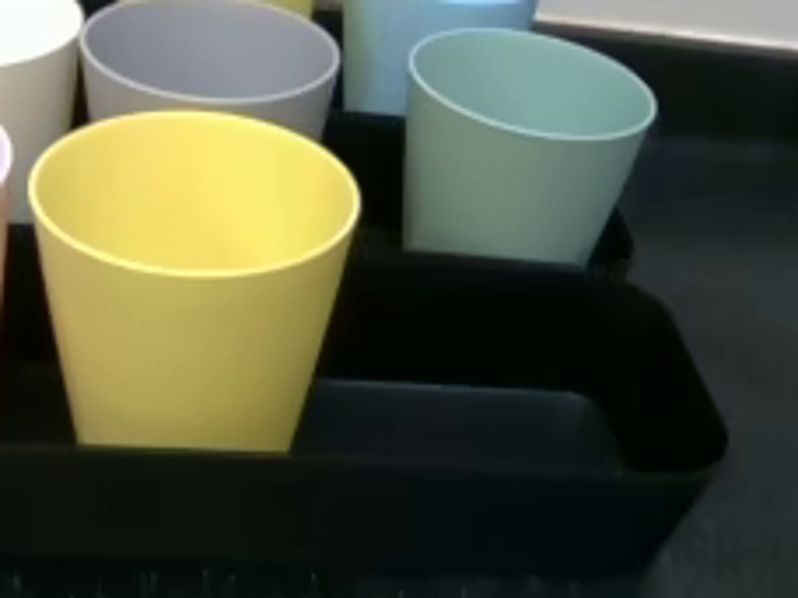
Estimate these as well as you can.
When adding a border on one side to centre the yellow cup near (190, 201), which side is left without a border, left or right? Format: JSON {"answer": "right"}
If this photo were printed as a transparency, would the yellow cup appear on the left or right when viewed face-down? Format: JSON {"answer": "right"}
